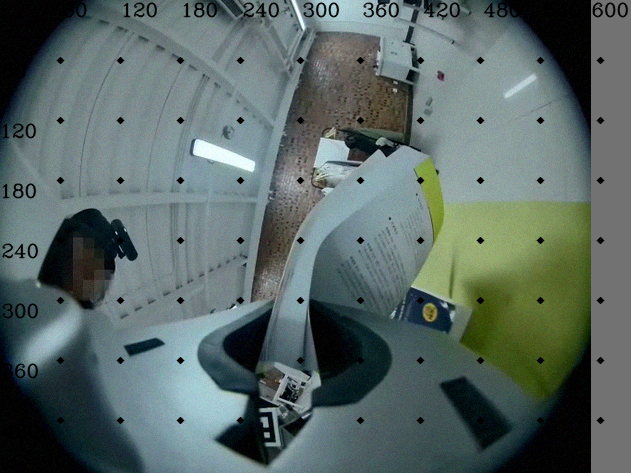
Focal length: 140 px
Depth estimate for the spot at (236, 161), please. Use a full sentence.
In camera coordinates, the spot at (236, 161) has a depth of 179 centimetres.
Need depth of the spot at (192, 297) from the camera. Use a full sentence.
The estimated depth of the spot at (192, 297) from the camera is 204 centimetres.
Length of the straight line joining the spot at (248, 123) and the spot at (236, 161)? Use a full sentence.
In the real scene, the spot at (248, 123) and the spot at (236, 161) are separated by 114 centimetres, point to point.
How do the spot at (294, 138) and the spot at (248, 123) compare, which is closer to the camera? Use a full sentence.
Between the spot at (294, 138) and the spot at (248, 123), the one that comes first in depth is the spot at (248, 123).
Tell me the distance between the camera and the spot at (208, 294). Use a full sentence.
The distance from the camera to the spot at (208, 294) comes out to 221 centimetres.
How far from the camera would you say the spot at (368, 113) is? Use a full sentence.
From the look of it, the spot at (368, 113) is 197 centimetres from the camera.
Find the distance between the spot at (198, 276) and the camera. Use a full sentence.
Along the camera's viewing axis, the spot at (198, 276) is 216 centimetres out.
